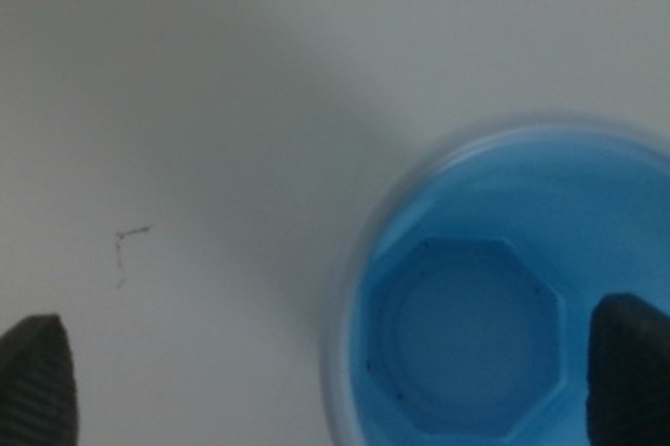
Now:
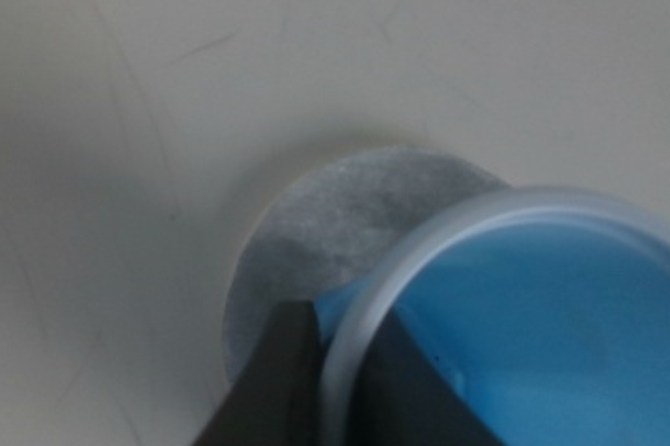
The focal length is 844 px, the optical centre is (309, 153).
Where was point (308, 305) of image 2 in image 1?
moved
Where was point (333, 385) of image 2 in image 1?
moved
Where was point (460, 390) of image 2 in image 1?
on the gripper
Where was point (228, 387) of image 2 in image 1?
on the gripper
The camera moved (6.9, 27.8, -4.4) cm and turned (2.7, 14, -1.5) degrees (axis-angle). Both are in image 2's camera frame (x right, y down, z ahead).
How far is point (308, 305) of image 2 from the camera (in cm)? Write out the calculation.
Match in image 1: it moved, so can't triangulate
Depth ~ 11.7 cm
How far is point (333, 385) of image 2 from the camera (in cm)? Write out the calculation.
Match in image 1: it moved, so can't triangulate
Depth ~ 10.4 cm
